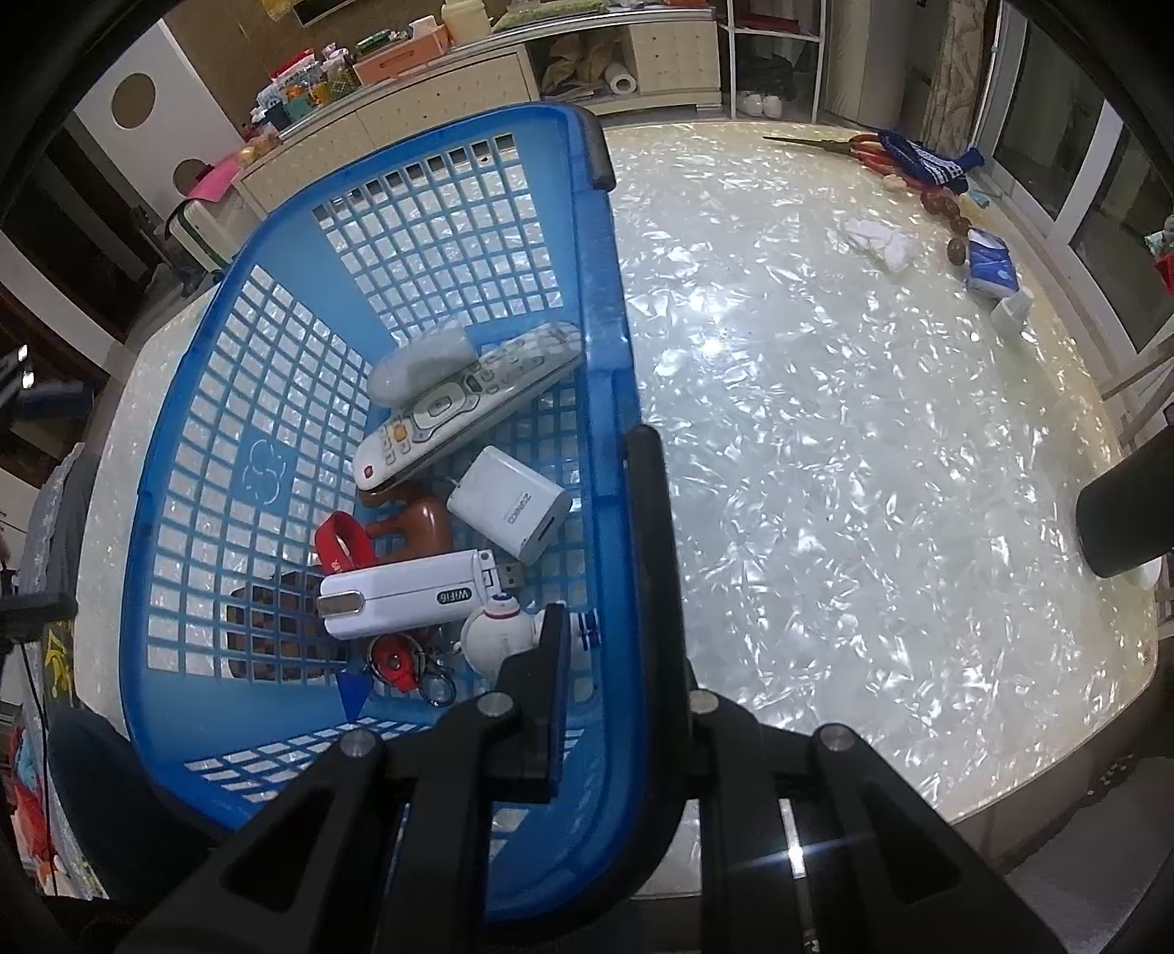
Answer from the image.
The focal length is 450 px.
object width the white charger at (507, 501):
0.035 meters
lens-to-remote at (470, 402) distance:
0.214 meters
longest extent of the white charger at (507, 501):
0.049 meters
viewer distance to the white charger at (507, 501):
0.194 meters
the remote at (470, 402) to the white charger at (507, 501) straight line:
0.058 meters
